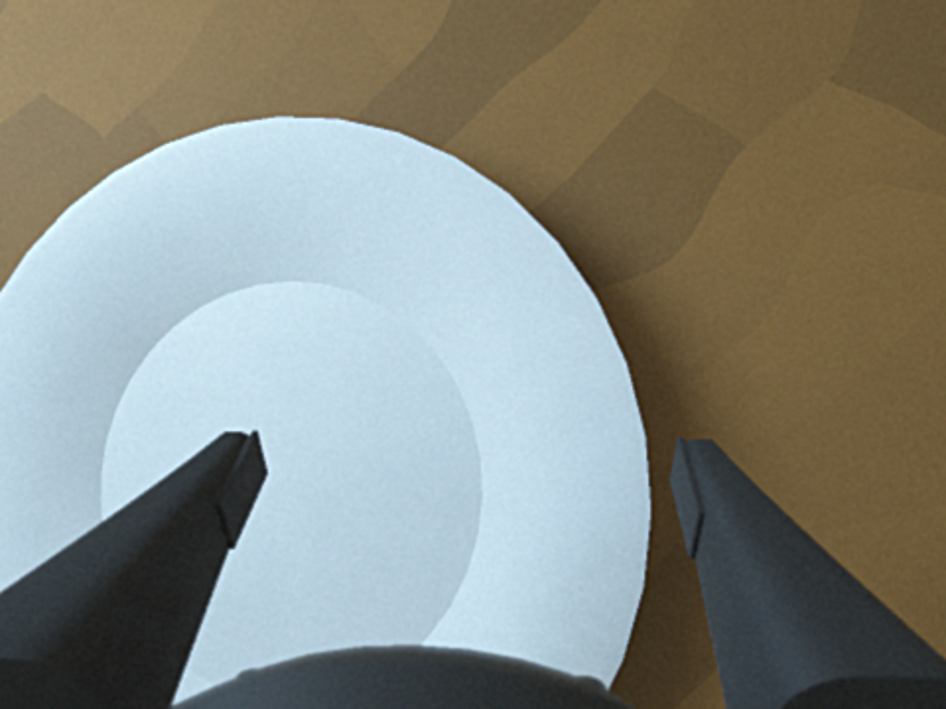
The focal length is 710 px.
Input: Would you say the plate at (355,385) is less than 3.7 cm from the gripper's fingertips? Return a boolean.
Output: false
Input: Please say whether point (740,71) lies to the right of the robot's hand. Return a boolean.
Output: true
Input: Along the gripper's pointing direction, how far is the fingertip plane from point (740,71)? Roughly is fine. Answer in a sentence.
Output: Ignoring sideways offset, point (740,71) is ahead of the fingertips along the tool axis by 10 cm.
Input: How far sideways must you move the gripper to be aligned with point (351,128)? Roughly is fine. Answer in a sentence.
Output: The arm's lateral step to align the jaws with point (351,128) is 4 cm left.
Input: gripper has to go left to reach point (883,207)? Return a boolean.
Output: false
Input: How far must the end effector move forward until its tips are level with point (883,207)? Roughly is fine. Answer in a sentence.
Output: Along the gripper's pointing direction, point (883,207) lies ahead of the fingertips by 7 cm.
